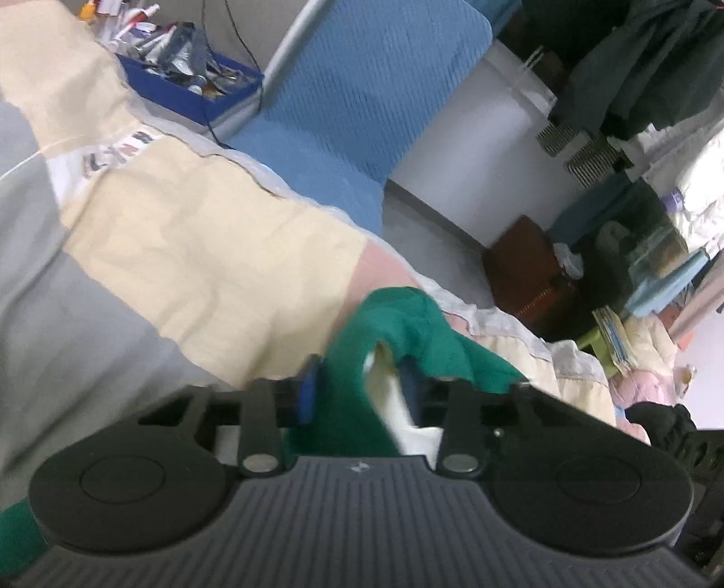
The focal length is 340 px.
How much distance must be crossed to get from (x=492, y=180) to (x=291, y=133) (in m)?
1.50

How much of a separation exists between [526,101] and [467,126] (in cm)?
38.2

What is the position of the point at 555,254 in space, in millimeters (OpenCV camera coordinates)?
(1112, -164, 1732)

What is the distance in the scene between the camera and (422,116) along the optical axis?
802 millimetres

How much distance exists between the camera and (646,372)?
1.29 metres

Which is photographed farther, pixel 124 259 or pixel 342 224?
pixel 342 224

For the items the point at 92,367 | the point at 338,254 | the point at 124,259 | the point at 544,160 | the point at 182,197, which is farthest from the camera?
the point at 544,160

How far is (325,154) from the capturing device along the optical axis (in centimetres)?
82.8

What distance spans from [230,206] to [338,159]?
708 millimetres

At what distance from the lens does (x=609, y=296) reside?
4.748ft

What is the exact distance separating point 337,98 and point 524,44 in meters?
1.10

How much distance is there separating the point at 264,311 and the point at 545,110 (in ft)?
6.45

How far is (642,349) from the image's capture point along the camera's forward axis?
134.0cm

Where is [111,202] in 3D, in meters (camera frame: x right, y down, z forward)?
(-0.136, -0.044, 0.142)

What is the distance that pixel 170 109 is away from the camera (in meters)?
0.48

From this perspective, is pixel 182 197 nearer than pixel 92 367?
No

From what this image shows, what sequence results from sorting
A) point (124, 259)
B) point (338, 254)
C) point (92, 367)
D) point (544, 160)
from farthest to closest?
point (544, 160) > point (338, 254) > point (124, 259) > point (92, 367)

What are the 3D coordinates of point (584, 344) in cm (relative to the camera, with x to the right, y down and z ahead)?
(112.3, 31.2, 142.9)

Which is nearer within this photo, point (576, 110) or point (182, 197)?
point (182, 197)

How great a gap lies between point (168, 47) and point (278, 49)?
324 millimetres

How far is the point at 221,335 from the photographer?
165mm

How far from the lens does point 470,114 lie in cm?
164.3

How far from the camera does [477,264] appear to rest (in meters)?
2.15
